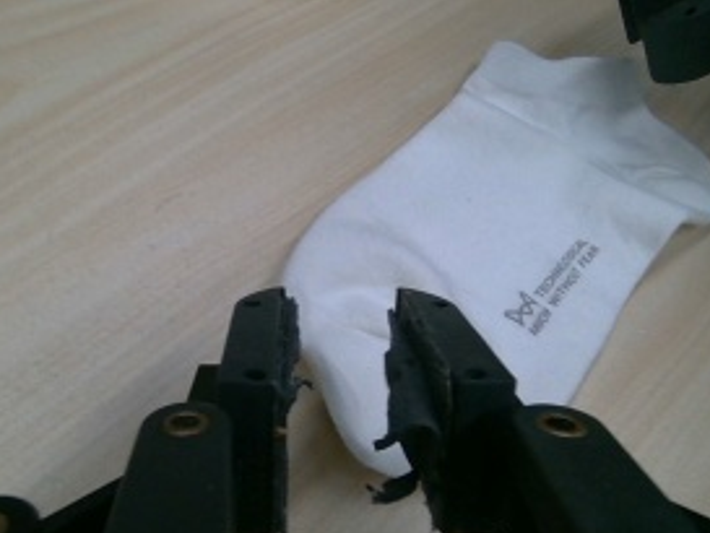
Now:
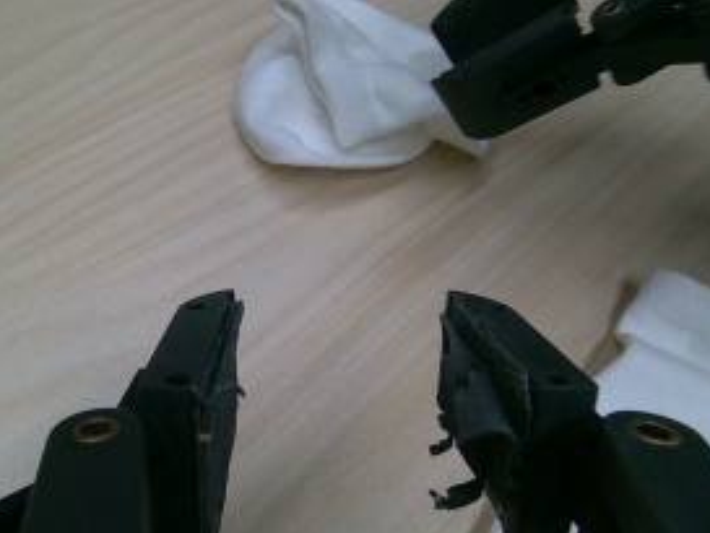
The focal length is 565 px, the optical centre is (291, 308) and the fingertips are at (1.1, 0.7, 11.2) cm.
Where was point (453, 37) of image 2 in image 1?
out of view
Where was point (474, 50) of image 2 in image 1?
out of view
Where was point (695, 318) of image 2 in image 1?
[528, 84]
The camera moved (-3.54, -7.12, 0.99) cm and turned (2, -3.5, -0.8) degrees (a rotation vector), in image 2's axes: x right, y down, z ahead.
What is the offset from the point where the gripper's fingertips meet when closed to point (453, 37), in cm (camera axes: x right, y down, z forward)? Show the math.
Match in image 1: out of view, so can't triangulate
Depth ≈ 18.0 cm
Right of the camera = (x - centre x) × depth / focal length = (453 - 291) × 18.0 / 565 = 5.2 cm
Down from the camera = (y - centre y) × depth / focal length = (37 - 308) × 18.0 / 565 = -8.6 cm
Offset = (right, down, depth) - fingertips = (5.2, -8.6, 18.0) - (1.1, 0.7, 11.2) = (4.1, -9.3, 6.8) cm
Would closing now pinch that exact spot? no
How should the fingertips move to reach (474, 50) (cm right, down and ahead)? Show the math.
Match in image 1: out of view, so can't triangulate
Depth ≈ 17.8 cm
Right of the camera = (x - centre x) × depth / focal length = (474 - 291) × 17.8 / 565 = 5.8 cm
Down from the camera = (y - centre y) × depth / focal length = (50 - 308) × 17.8 / 565 = -8.1 cm
Offset = (right, down, depth) - fingertips = (5.8, -8.1, 17.8) - (1.1, 0.7, 11.2) = (4.7, -8.8, 6.6) cm
Would closing now pinch that exact spot? no
